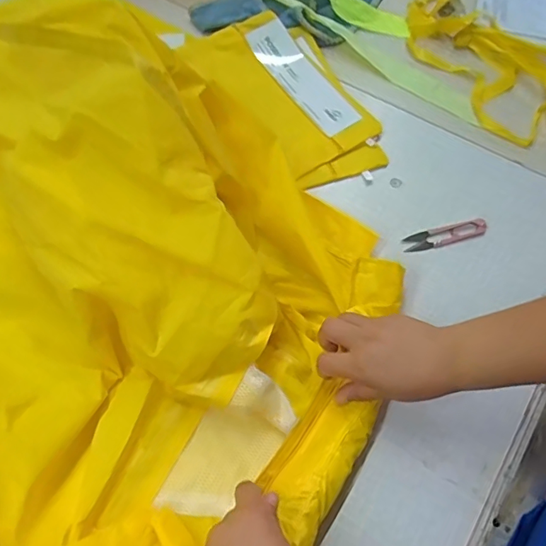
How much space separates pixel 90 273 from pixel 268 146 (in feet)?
0.844

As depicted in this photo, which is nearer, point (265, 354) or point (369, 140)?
point (265, 354)

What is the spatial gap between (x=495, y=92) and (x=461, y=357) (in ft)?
1.569

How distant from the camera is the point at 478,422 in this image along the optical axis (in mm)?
507

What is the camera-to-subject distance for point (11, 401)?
1.543 ft

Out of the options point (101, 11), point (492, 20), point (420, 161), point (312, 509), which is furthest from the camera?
point (492, 20)

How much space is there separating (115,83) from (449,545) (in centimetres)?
53.8

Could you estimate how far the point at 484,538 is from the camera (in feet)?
1.530

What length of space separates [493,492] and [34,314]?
1.661 ft

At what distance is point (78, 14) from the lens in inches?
19.53

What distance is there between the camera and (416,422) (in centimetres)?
50.3

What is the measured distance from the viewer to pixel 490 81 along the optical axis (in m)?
0.732

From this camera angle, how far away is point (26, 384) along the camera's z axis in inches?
19.03

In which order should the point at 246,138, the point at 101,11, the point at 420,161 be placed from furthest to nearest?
the point at 420,161 > the point at 246,138 > the point at 101,11

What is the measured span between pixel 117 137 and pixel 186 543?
379 millimetres

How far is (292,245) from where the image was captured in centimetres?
58.4

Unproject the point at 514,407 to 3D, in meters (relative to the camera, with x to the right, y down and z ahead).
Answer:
(0.252, 0.140, 0.512)

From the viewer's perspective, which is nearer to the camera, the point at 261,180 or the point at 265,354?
the point at 265,354

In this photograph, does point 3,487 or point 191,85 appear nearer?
point 3,487

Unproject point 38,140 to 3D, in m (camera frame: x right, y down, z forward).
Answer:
(-0.229, -0.129, 0.479)

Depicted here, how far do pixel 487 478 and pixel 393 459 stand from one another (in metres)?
0.094

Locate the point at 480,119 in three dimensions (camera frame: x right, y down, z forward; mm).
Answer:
(291, -216, 691)

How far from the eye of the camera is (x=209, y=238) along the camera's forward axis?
0.455 m
